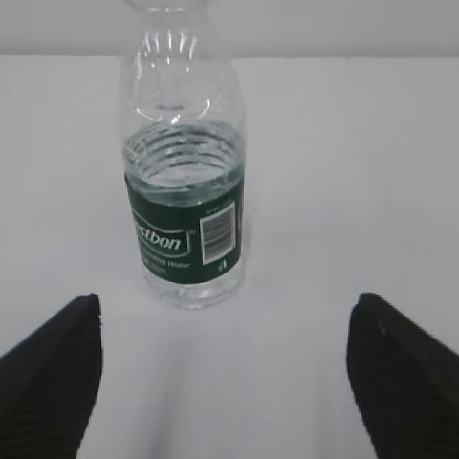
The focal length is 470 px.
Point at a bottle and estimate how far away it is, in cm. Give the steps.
Position in the image: (182, 114)
Opposite edges: (122, 154), (245, 154)
Size in pixels = 245 - 122 = 123 px
True size ≈ 5.7 cm
Depth = focal length * true size / size in pixels = 470 * 5.7 / 123 = 21.8 cm
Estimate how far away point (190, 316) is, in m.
0.261
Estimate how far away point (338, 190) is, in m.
0.342
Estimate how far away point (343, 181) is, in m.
0.351
